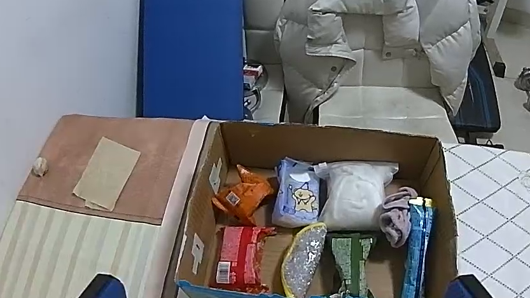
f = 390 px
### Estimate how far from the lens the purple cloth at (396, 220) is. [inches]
About 19.7 in.

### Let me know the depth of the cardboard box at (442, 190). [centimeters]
About 50.7 cm.

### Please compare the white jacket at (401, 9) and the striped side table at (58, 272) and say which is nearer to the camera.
The striped side table.

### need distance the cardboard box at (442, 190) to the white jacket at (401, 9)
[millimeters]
About 631 mm.

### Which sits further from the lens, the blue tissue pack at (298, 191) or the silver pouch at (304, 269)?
The blue tissue pack.

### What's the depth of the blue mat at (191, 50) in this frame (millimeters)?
About 1033 mm.

